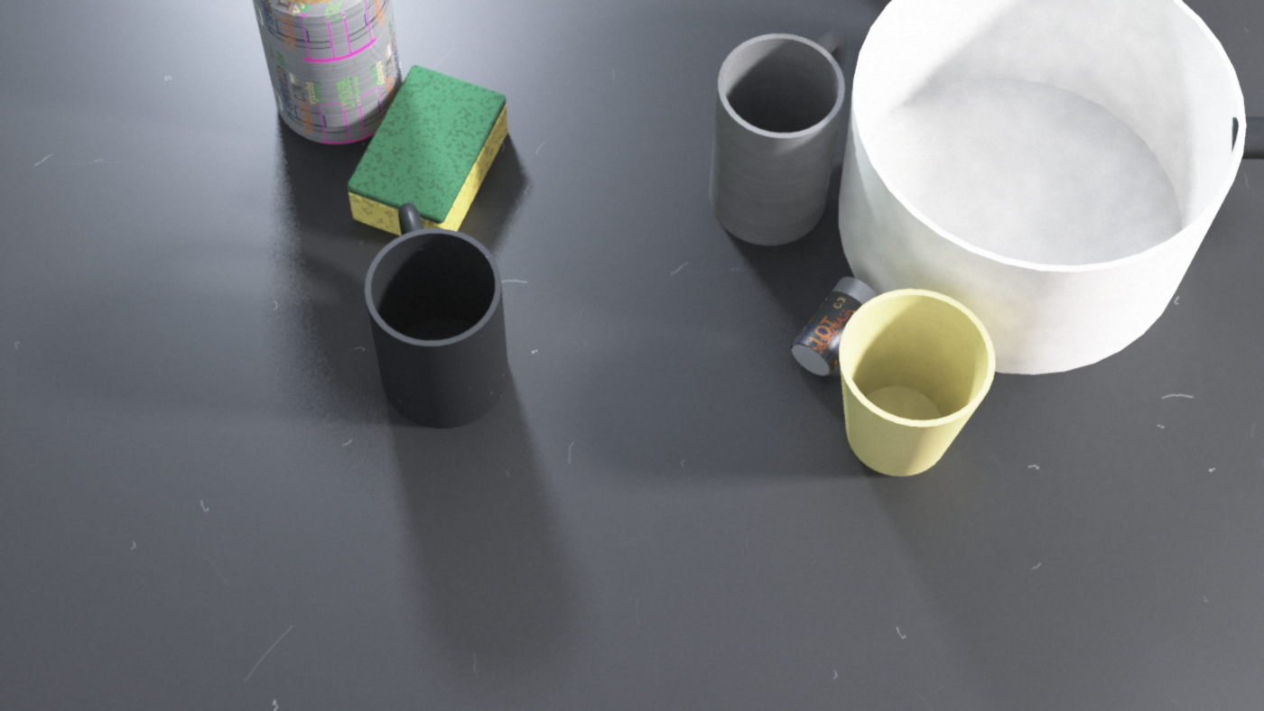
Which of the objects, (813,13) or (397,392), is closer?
(397,392)

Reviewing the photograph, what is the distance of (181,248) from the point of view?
120.5 cm

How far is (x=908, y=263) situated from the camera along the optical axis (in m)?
1.126

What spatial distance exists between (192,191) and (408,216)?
0.544 feet

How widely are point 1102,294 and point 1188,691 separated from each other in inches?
7.99

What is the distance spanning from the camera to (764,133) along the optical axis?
3.667 feet

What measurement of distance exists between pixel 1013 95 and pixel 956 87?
33mm

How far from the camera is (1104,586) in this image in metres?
1.118

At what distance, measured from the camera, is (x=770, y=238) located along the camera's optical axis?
3.952ft

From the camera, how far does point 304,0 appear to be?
1.120 meters

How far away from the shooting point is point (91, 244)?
47.47 inches

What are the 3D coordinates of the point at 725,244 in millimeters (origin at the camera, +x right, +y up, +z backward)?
(52, 61, -1211)

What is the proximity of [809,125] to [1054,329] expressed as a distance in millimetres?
181

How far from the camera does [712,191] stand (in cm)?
120.7

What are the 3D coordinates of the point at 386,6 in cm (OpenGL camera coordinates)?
(-13.1, 18.6, -116.4)

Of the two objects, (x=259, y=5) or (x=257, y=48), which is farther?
(x=257, y=48)

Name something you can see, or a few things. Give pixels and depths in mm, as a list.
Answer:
- sponge (429,152): 1195 mm

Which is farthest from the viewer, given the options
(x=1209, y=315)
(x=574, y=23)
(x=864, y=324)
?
(x=574, y=23)
